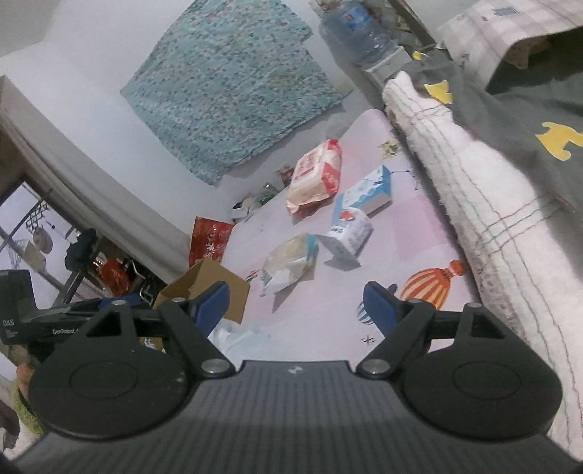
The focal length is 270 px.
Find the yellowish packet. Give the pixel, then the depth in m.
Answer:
(288, 263), 0.429 m

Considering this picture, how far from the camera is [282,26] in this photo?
51.49 inches

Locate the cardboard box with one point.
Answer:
(237, 296)

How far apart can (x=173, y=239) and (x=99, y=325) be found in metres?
1.742

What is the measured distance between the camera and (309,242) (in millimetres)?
454

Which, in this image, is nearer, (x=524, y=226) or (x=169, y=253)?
(x=524, y=226)

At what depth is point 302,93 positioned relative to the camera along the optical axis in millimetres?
1584

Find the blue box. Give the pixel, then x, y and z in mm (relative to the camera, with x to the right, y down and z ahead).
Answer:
(368, 193), at (110, -48, 402)

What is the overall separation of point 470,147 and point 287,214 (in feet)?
1.492

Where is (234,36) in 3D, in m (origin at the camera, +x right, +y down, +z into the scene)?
(-0.372, -1.154, 1.358)

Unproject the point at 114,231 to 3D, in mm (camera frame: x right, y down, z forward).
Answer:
(-1219, 41, 1558)

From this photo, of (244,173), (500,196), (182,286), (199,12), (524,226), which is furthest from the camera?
(244,173)

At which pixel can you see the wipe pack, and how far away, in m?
(317, 175), 0.541 m

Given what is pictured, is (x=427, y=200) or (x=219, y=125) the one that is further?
(x=219, y=125)

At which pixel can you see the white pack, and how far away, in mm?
(348,233), 369 mm

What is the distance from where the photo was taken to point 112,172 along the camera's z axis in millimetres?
1432

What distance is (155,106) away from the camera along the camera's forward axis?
1647mm

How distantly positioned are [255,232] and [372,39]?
3.894 feet

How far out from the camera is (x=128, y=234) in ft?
5.069

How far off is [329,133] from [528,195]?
168.7 cm

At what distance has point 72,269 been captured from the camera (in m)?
1.812

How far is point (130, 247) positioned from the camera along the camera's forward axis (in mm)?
1614
